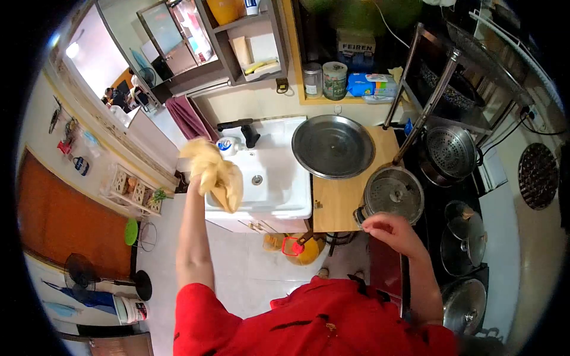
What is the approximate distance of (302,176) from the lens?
75.1cm

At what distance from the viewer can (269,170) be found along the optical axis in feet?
3.344

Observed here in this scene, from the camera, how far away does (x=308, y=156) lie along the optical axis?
0.713m

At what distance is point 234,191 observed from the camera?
48.0cm

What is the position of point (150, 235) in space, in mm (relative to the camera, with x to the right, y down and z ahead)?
(-1658, 565, 1542)

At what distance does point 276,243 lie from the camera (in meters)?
1.137

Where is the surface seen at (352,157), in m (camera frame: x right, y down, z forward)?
(0.226, -0.113, 0.695)

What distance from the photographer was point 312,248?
47.10 inches

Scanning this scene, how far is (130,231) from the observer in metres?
1.176

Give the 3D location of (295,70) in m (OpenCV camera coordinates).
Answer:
(0.001, -0.441, 0.599)

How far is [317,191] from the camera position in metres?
0.748

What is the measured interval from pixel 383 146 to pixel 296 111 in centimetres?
45.4

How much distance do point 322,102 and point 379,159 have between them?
373mm

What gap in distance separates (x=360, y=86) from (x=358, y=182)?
1.369 ft

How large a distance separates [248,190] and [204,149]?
56.4 cm

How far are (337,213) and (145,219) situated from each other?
206.2 centimetres

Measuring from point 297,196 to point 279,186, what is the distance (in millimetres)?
267

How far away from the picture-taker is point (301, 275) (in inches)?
50.09
